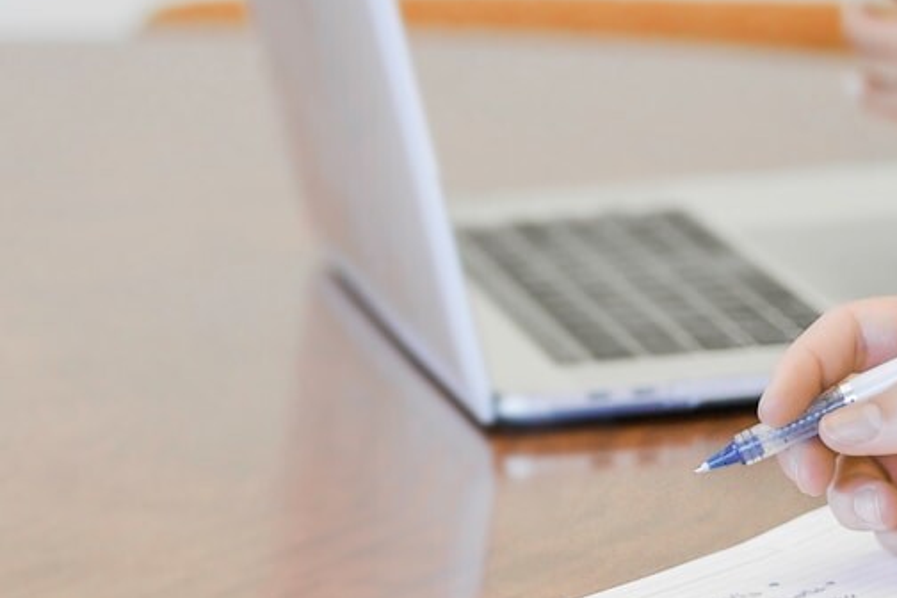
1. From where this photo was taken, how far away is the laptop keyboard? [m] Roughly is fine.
approx. 1.6 m
